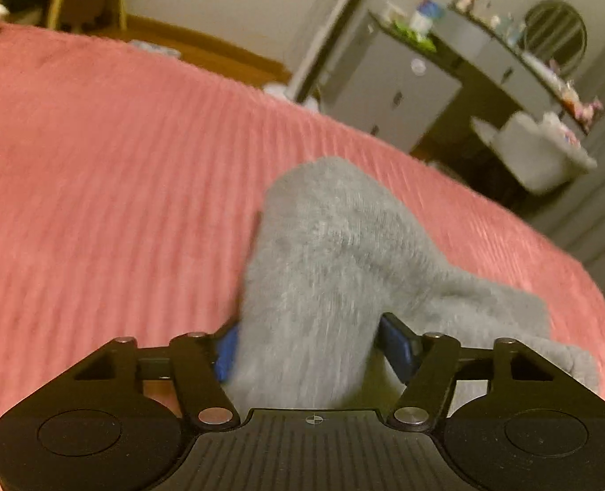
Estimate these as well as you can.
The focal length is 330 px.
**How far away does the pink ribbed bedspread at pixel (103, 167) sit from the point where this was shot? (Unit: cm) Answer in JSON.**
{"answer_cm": 20.3}

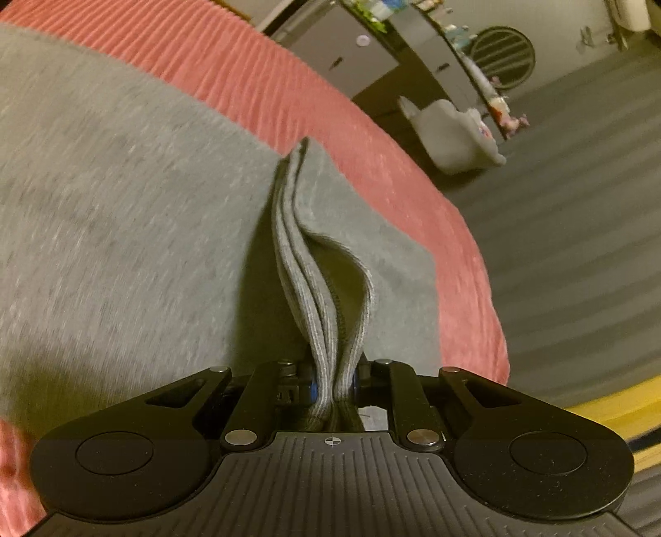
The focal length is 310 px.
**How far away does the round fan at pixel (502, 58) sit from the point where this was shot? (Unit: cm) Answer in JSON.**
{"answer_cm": 130.2}

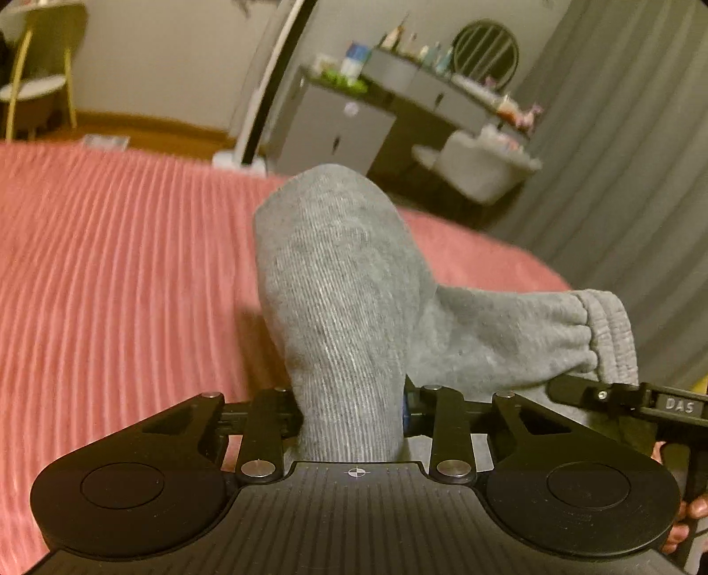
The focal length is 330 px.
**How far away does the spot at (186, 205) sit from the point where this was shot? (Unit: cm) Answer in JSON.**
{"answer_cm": 32.5}

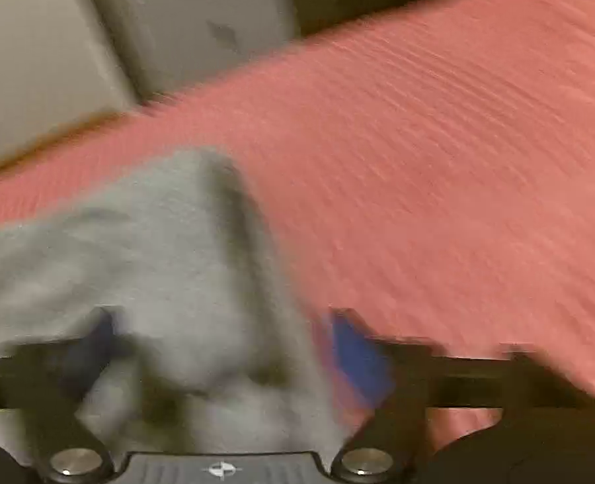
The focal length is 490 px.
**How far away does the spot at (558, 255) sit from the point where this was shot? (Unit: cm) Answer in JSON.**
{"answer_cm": 22.9}

